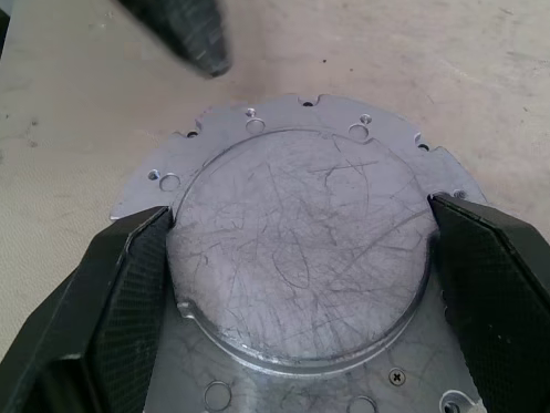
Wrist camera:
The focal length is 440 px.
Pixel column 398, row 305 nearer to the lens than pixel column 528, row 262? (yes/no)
no
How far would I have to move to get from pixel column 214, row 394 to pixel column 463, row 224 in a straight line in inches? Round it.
approximately 2 in
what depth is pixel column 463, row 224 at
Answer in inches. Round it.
approximately 3 in
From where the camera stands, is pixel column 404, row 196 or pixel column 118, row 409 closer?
pixel column 118, row 409
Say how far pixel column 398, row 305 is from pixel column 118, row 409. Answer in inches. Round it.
approximately 2 in
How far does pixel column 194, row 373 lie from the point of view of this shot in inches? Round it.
approximately 3 in
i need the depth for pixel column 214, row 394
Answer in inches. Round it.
approximately 3 in
